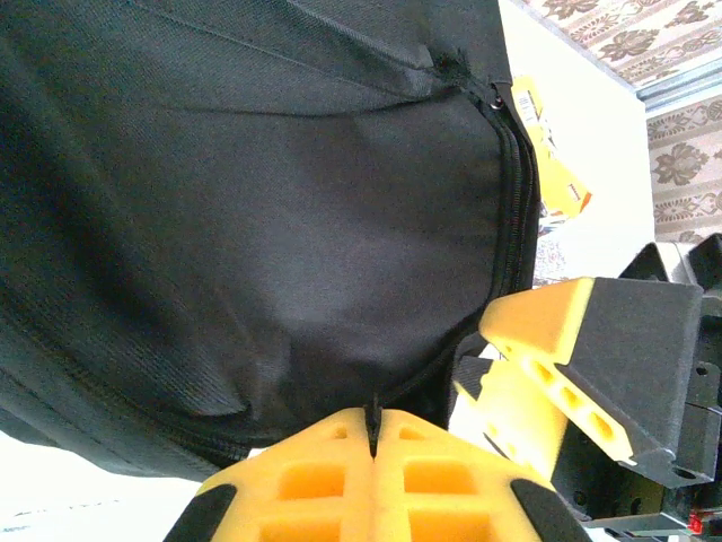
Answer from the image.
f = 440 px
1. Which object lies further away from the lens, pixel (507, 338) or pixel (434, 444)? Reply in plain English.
Between pixel (434, 444) and pixel (507, 338), the one that lies farther from the camera is pixel (507, 338).
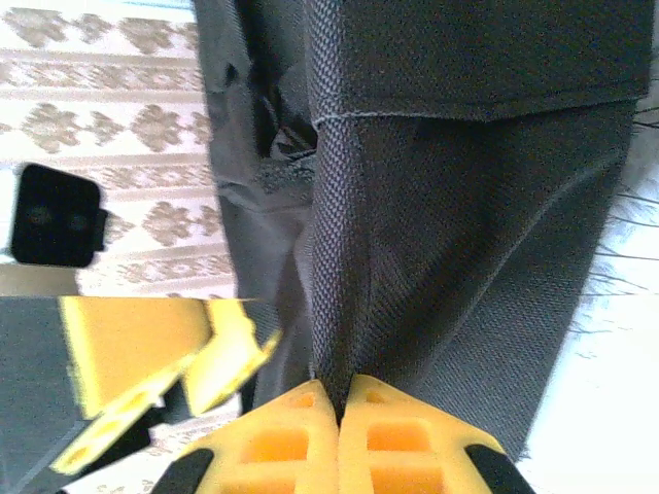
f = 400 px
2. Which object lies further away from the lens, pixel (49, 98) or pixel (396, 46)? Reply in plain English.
Between pixel (396, 46) and pixel (49, 98), the one that lies farther from the camera is pixel (49, 98).
